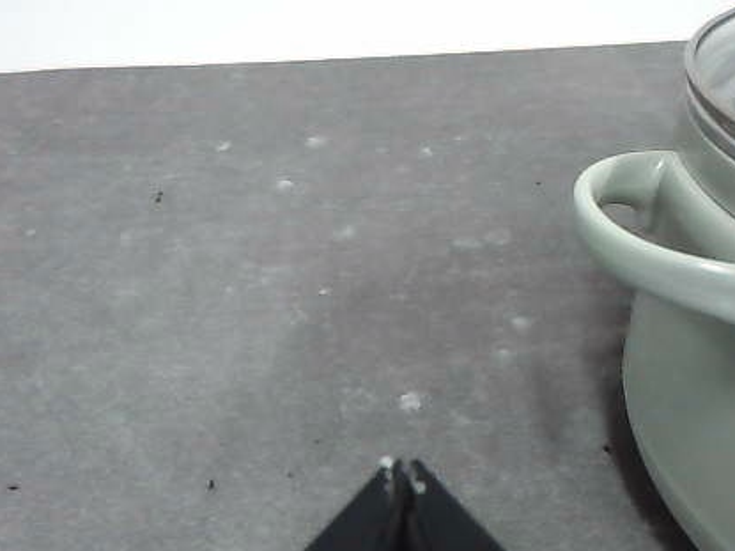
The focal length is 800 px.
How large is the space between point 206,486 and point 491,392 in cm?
11.8

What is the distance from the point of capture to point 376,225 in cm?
45.6

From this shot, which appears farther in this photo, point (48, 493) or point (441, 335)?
point (441, 335)

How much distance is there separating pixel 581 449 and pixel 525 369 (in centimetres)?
5.1

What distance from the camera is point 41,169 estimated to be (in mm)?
550

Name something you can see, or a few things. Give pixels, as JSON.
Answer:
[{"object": "side handle", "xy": [693, 252]}]

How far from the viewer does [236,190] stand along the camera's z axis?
1.659ft

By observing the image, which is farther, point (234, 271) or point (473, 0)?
point (473, 0)

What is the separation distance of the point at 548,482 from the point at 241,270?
0.206m

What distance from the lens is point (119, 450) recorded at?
0.309 metres

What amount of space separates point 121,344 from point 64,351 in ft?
0.081

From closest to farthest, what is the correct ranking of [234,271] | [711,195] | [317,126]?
[711,195]
[234,271]
[317,126]

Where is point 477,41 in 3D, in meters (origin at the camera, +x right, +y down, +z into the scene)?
(0.100, -0.211, 0.739)

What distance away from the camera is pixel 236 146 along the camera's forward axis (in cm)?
56.6

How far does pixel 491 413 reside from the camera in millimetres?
314

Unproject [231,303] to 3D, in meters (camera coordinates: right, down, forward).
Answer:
(-0.066, 0.014, 0.394)

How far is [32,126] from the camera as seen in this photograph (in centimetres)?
61.9

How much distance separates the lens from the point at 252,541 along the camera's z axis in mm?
266
